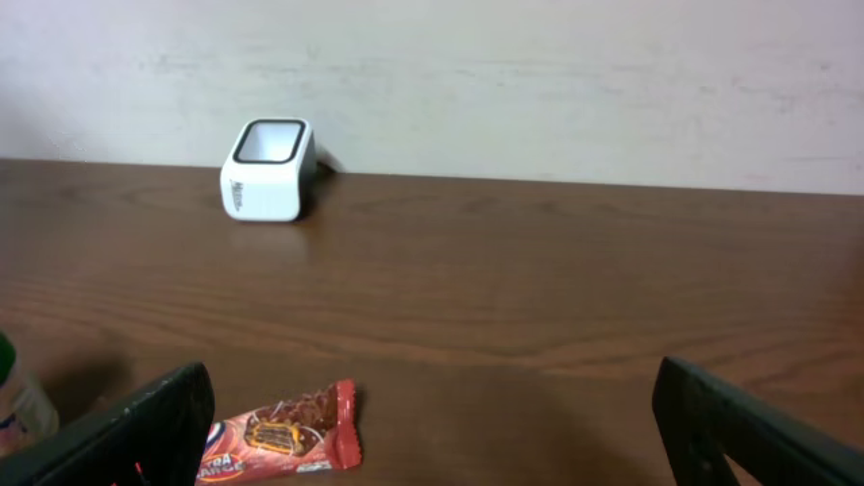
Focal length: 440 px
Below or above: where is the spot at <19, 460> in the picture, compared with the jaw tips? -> Below.
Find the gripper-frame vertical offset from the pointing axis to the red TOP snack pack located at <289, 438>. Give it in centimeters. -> 13.1 centimeters down.
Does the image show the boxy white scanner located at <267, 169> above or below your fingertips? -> Above.
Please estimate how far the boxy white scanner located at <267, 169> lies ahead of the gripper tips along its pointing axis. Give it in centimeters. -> 38.7 centimeters.
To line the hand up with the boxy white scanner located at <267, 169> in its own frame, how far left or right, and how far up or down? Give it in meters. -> 0.174 meters to the left and 0.053 meters down.
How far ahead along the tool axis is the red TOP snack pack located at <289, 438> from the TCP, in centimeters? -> 10.5 centimeters.
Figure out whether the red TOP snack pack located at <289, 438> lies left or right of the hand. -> Left.
